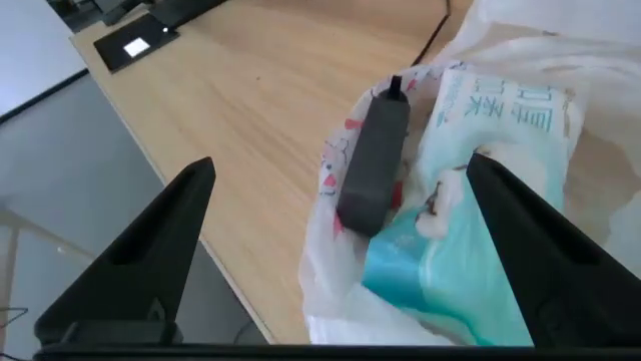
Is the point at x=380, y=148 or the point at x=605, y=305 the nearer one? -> point at x=605, y=305
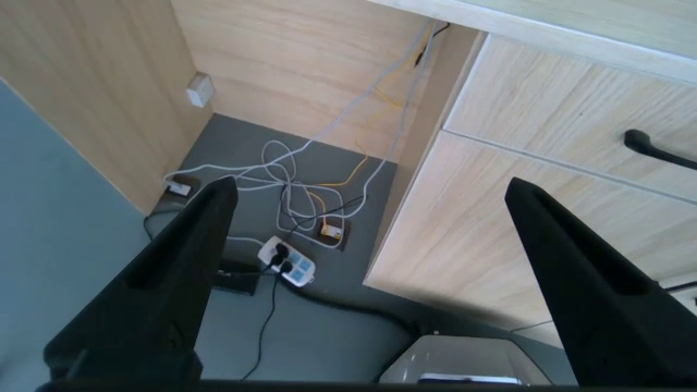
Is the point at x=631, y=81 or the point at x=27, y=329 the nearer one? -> point at x=631, y=81
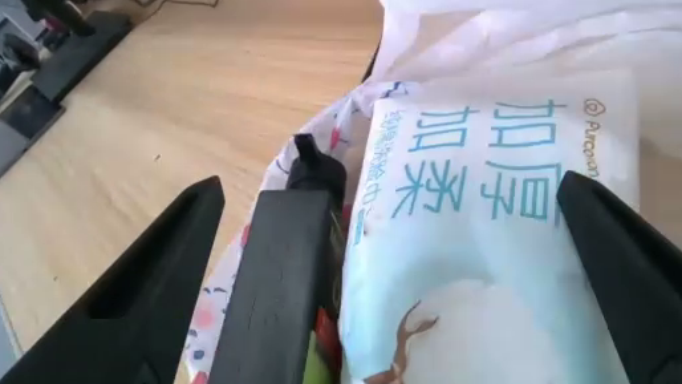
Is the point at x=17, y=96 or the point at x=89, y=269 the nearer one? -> point at x=89, y=269
